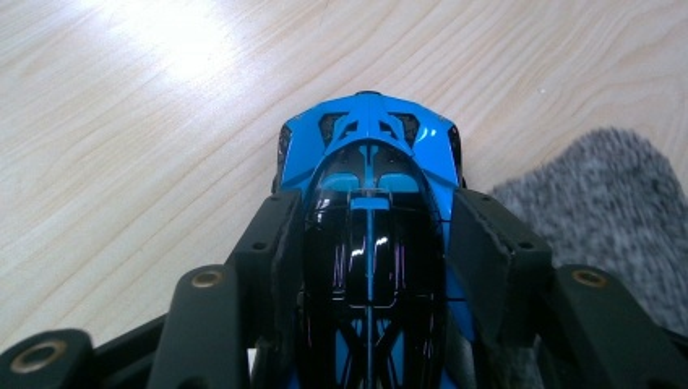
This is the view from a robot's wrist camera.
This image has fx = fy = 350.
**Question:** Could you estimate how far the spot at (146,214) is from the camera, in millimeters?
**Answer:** 144 mm

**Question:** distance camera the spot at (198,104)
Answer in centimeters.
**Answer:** 17.1 cm

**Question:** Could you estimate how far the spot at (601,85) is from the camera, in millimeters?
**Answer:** 167 mm

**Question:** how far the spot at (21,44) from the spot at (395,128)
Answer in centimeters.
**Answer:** 21.9 cm

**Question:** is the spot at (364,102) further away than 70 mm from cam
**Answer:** Yes

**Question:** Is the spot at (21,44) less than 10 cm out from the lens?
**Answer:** No

